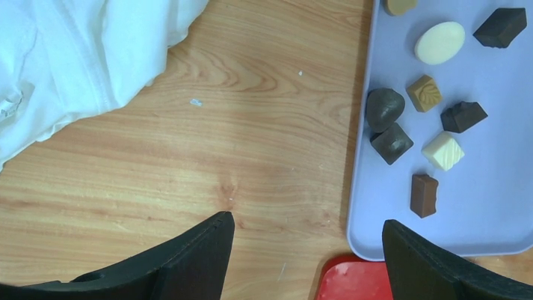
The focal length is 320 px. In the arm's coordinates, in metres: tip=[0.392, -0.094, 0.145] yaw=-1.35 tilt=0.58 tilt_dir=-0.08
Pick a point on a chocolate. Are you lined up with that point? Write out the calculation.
Chocolate: pixel (504, 25)
Where the gripper would land: (280, 155)
Error right in the image ~ 0.163 m
Error up in the image ~ 0.102 m
Image right, in the arm's axes = (cos(yaw), sin(yaw)) = (cos(-1.35), sin(-1.35)) = (0.219, -0.976)
Image up, in the arm's axes = (-sin(yaw), cos(yaw)) = (0.976, 0.219)
Move = error right * image right + error up * image up = 0.163 * (0.219, -0.976) + 0.102 * (0.976, 0.219) = (0.135, -0.137) m
Goal = tip + move = (0.392, -0.094) + (0.135, -0.137) = (0.527, -0.231) m
Length of the move = sqrt(0.135**2 + (-0.137)**2) = 0.192 m
Lined up (within 0.02 m)? 0.192 >= 0.02, so no
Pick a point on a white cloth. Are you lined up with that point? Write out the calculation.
White cloth: pixel (77, 50)
Where the gripper would land: (280, 155)
Error right in the image ~ -0.113 m
Error up in the image ~ 0.076 m
Image right, in the arm's axes = (cos(yaw), sin(yaw)) = (cos(-1.35), sin(-1.35)) = (0.219, -0.976)
Image up, in the arm's axes = (-sin(yaw), cos(yaw)) = (0.976, 0.219)
Move = error right * image right + error up * image up = -0.113 * (0.219, -0.976) + 0.076 * (0.976, 0.219) = (0.049, 0.127) m
Goal = tip + move = (0.392, -0.094) + (0.049, 0.127) = (0.441, 0.033) m
Length of the move = sqrt(0.049**2 + 0.127**2) = 0.136 m
Lined up (within 0.02 m)? 0.136 >= 0.02, so no
